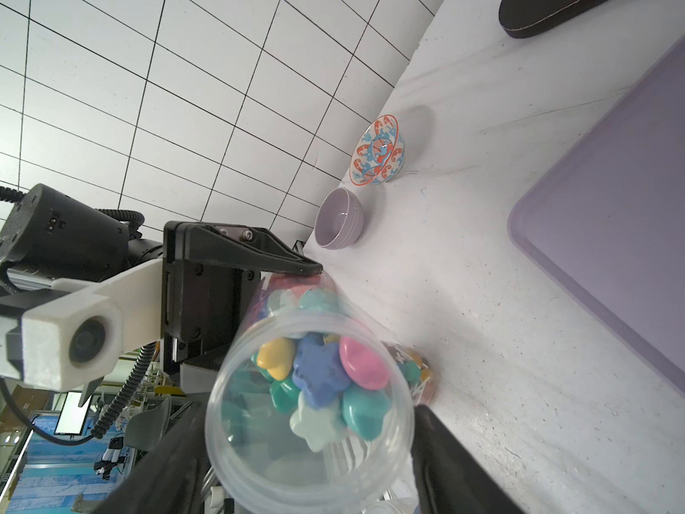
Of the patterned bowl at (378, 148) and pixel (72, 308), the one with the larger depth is the patterned bowl at (378, 148).
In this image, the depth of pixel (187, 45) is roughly 48.7 centimeters.
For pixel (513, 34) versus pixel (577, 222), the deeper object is pixel (513, 34).
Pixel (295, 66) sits 57.0 centimeters from the camera.
